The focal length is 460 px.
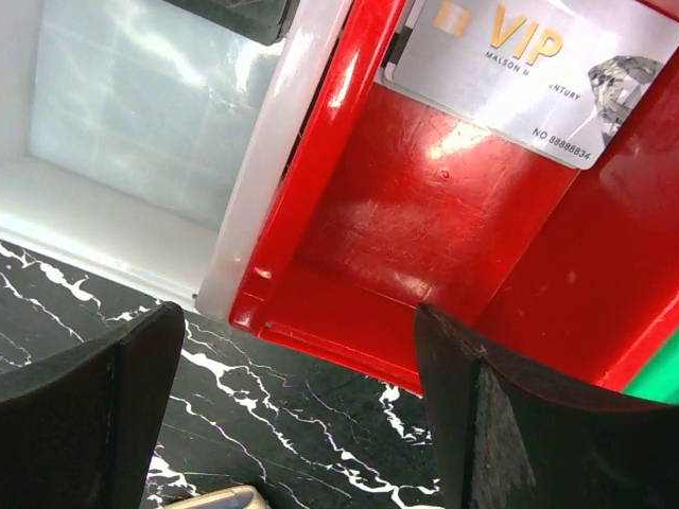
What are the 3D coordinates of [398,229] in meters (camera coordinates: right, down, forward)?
(0.025, -0.011, 0.203)

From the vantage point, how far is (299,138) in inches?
4.54

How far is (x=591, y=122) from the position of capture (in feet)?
0.568

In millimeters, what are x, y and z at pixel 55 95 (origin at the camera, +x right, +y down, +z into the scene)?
(-116, -65, 182)

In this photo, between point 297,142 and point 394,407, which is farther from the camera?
point 394,407

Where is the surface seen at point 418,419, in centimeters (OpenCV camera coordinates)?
(4.4, 9.3, 26.0)

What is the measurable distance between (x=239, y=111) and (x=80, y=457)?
0.139m

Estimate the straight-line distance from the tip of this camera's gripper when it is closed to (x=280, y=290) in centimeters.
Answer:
4.5

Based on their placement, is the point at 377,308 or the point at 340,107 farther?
the point at 377,308

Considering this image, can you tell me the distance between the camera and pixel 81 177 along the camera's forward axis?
0.641 ft

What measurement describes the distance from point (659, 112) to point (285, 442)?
243 millimetres

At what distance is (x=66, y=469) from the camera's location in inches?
3.05

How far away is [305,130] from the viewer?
0.113m

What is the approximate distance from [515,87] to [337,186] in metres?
0.076

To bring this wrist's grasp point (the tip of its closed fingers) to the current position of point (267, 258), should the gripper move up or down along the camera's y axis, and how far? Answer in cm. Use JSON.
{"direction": "up", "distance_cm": 1.8}

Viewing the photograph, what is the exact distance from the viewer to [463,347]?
0.103 metres

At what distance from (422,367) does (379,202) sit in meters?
0.082

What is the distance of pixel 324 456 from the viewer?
27.8 cm

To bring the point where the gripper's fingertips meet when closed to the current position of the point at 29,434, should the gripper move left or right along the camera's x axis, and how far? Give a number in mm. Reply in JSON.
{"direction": "left", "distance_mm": 33}

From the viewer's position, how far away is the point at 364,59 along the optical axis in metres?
0.104

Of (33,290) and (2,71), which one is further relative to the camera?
(33,290)

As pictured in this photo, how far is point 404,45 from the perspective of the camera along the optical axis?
0.164m

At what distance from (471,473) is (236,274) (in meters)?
0.077

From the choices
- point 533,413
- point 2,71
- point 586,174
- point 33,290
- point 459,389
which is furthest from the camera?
point 33,290

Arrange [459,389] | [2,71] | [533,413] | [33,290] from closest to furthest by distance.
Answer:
[533,413], [459,389], [2,71], [33,290]

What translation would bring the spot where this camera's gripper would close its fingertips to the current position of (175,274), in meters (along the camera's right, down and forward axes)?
(-0.049, -0.012, 0.026)

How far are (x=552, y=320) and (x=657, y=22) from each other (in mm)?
107
